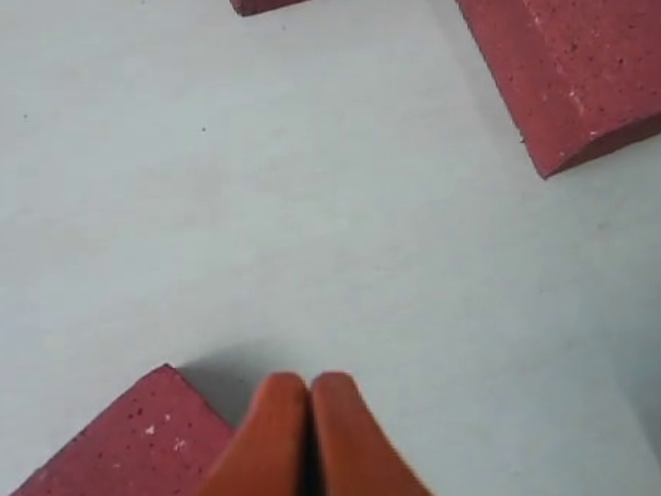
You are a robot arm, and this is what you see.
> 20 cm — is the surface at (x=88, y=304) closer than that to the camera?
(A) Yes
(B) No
(B) No
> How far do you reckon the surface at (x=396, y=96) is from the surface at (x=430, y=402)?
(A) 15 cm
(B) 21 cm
(A) 15 cm
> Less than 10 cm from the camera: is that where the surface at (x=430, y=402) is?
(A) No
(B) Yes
(A) No
